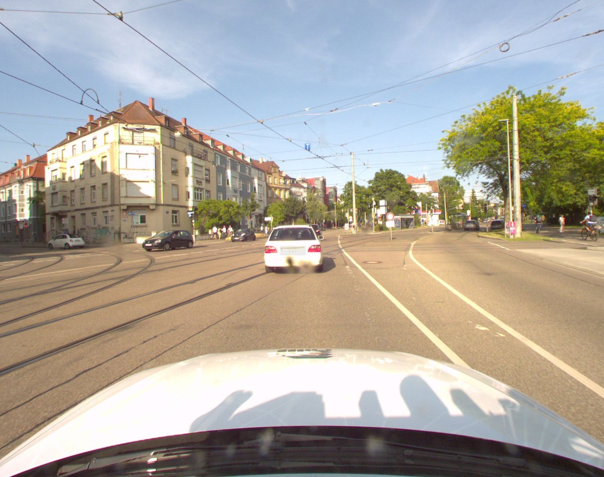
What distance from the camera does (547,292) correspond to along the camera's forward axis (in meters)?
7.01

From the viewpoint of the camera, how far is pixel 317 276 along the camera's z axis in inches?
379

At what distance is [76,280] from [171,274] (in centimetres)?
273

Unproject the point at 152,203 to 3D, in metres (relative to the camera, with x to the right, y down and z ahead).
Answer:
(-18.05, -4.22, 40.29)

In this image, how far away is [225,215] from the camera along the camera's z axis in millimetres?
44866

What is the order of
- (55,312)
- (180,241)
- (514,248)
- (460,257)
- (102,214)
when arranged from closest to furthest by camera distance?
(55,312) → (460,257) → (514,248) → (180,241) → (102,214)

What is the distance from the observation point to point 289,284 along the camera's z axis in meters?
8.52

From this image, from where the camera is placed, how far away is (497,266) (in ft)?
35.8

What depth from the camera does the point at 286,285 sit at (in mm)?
8281

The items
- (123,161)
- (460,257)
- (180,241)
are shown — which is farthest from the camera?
(123,161)

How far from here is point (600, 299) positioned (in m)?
6.43

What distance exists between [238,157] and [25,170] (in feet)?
121

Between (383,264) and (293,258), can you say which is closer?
(293,258)

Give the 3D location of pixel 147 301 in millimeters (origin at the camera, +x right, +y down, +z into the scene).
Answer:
(-3166, 1261, 6969)

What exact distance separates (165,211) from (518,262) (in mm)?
39146

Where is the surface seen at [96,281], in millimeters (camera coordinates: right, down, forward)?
(-5973, 1224, 9821)

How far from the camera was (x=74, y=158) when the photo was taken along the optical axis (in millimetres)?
45597

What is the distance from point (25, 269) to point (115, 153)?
3011 cm

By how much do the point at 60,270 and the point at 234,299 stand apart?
33.4 feet

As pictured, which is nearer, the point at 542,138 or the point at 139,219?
the point at 542,138

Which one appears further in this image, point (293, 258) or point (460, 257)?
point (460, 257)

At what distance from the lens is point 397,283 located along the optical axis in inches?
329

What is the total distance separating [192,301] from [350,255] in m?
9.71
